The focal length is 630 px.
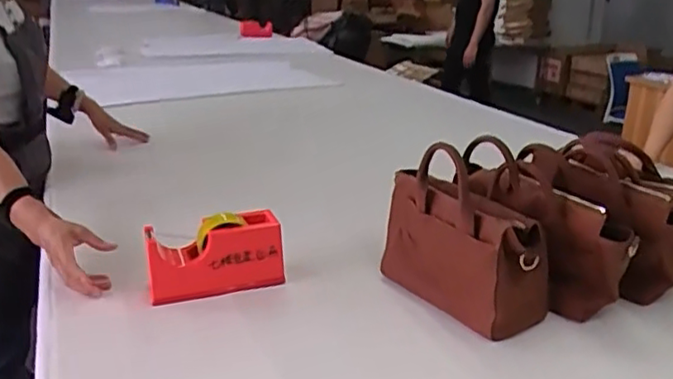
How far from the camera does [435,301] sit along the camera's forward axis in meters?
1.011

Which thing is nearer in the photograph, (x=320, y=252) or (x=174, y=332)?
(x=174, y=332)

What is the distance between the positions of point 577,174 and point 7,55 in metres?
0.999

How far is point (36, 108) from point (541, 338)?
1.094m

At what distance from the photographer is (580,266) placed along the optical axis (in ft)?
3.039

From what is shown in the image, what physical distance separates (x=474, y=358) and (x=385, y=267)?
0.718 feet

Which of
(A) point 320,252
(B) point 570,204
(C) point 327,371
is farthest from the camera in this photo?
(A) point 320,252

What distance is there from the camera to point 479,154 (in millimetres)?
1006

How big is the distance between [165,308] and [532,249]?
21.50 inches

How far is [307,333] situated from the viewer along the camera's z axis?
3.394ft

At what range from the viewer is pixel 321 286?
1060 mm

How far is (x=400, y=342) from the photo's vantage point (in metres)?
0.972

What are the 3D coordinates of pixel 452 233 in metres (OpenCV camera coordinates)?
(0.166, 0.063, 0.907)

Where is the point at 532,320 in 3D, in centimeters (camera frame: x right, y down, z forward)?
(28.3, 18.9, 91.2)

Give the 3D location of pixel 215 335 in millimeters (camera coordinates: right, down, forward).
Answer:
(-190, 229, 995)

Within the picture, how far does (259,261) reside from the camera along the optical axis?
996mm

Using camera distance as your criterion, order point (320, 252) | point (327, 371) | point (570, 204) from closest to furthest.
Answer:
point (570, 204), point (327, 371), point (320, 252)

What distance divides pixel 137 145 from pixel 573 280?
4.159 ft

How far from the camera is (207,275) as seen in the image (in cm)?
98.4

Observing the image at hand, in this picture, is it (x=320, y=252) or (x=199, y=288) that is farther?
(x=320, y=252)

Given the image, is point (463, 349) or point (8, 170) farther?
point (8, 170)

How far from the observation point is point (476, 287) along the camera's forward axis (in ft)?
3.011

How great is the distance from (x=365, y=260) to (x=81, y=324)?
47.0 cm
